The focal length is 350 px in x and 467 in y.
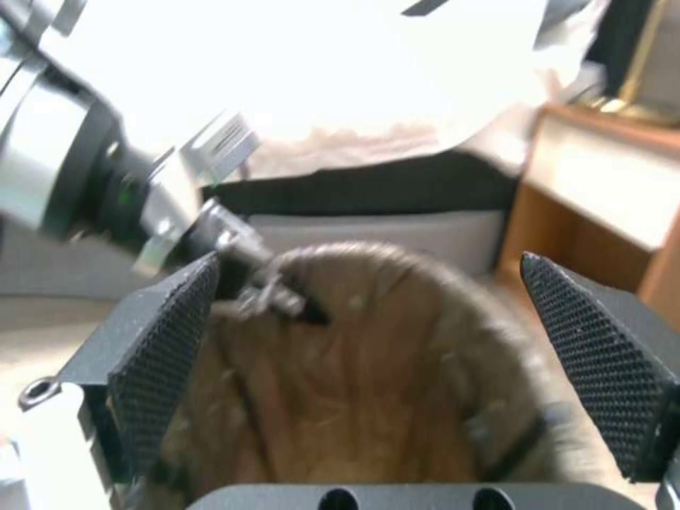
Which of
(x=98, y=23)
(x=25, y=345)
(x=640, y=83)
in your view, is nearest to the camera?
(x=98, y=23)

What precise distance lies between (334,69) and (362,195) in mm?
251

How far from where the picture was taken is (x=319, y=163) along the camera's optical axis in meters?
0.77

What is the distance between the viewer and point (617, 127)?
2.404 ft

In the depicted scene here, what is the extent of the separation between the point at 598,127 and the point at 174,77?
87.9 cm

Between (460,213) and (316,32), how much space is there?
1.889 feet

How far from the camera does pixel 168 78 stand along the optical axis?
58.7 cm

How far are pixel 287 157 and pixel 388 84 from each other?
9.58 inches

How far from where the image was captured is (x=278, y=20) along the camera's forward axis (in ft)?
2.07

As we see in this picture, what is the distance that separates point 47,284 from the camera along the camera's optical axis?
721mm

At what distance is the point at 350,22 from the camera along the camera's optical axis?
68.7 centimetres

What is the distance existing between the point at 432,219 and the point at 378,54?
0.39 meters

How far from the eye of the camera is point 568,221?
108.3 centimetres

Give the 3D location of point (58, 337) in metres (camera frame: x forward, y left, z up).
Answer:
(0.684, 0.559, -0.125)

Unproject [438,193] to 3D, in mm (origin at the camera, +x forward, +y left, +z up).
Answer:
(950, -273, 125)

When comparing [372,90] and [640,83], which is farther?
[640,83]

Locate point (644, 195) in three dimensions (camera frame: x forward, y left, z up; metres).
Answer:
(0.690, -0.618, 0.090)

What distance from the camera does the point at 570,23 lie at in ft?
3.13

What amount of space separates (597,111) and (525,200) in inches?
9.42

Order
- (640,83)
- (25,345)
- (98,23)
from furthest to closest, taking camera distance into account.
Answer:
(640,83)
(25,345)
(98,23)

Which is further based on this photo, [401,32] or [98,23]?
[401,32]

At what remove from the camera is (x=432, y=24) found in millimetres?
739
